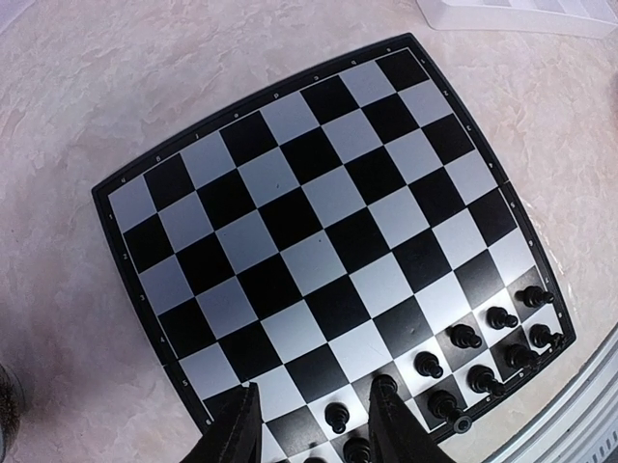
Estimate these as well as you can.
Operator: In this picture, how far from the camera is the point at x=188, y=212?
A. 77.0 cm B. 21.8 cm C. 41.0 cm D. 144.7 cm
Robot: B.
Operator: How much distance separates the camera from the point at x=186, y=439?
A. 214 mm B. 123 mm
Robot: A.
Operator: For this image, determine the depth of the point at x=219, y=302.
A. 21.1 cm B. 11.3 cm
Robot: A.
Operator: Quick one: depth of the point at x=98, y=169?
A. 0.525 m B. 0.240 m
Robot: B.
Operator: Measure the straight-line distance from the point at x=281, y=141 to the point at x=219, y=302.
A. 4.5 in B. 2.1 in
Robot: A.
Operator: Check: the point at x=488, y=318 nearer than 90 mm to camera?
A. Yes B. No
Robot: B.
